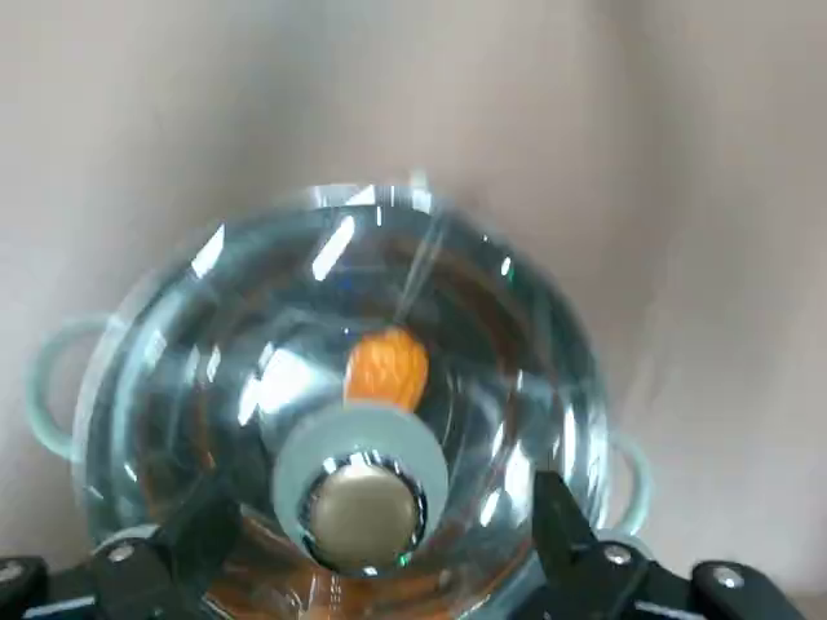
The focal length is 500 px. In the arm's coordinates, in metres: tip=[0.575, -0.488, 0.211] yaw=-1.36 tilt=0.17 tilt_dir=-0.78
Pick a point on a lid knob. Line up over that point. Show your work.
Lid knob: pixel (361, 513)
Where the gripper would land: (385, 461)
Error right in the image ~ -0.009 m
Error up in the image ~ -0.017 m
Image right, in the arm's axes = (cos(yaw), sin(yaw)) = (cos(-1.36), sin(-1.36)) = (0.209, -0.978)
Image up, in the arm's axes = (-sin(yaw), cos(yaw)) = (0.978, 0.209)
Move = error right * image right + error up * image up = -0.009 * (0.209, -0.978) + (-0.017) * (0.978, 0.209) = (-0.019, 0.005) m
Target = tip + move = (0.575, -0.488) + (-0.019, 0.005) = (0.556, -0.483) m
Length of the move = sqrt((-0.019)**2 + 0.005**2) = 0.01965 m
Lined up before moving (within 0.02 m)? 0.01965 < 0.02, so yes
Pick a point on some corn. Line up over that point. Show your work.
Corn: pixel (383, 366)
Where the gripper would land: (385, 461)
Error right in the image ~ 0.005 m
Error up in the image ~ 0.019 m
Image right, in the arm's axes = (cos(yaw), sin(yaw)) = (cos(-1.36), sin(-1.36)) = (0.209, -0.978)
Image up, in the arm's axes = (-sin(yaw), cos(yaw)) = (0.978, 0.209)
Move = error right * image right + error up * image up = 0.005 * (0.209, -0.978) + 0.019 * (0.978, 0.209) = (0.020, -0.001) m
Target = tip + move = (0.575, -0.488) + (0.020, -0.001) = (0.595, -0.489) m
Length of the move = sqrt(0.020**2 + (-0.001)**2) = 0.02002 m
Lined up before moving (within 0.02 m)? 0.02002 >= 0.02, so no
